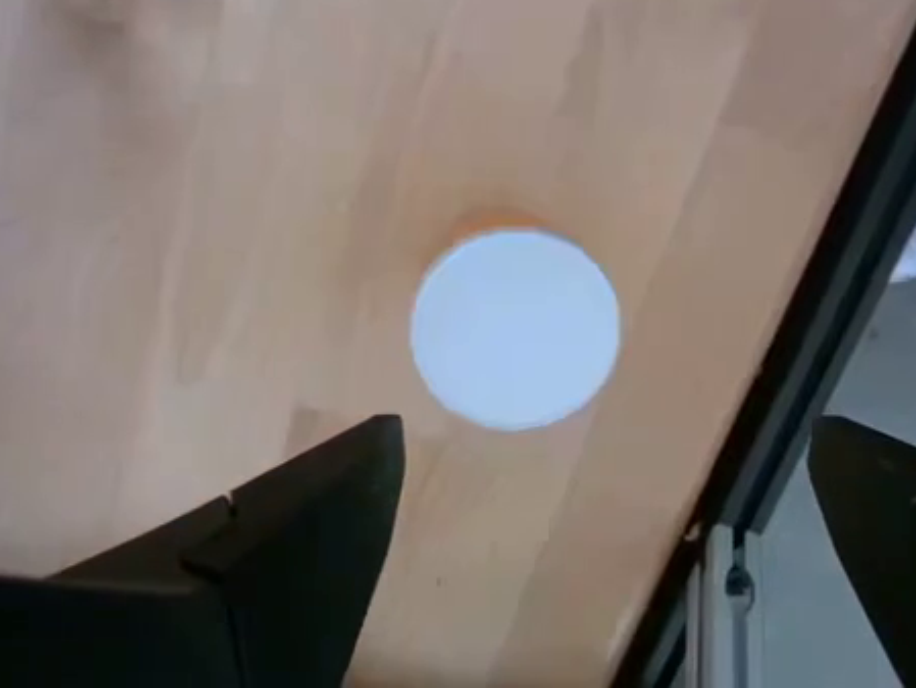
> Please say if the white cap at (515, 307) is on the left or right of the tool.
left
> If the hand keeps moving straight where it points, how far until the fingertips are level with the white cap at (515, 307)?
around 37 millimetres
> Homework: given the wrist camera view, must the robot's hand move up or down to point directly at the white cap at (515, 307)?
up
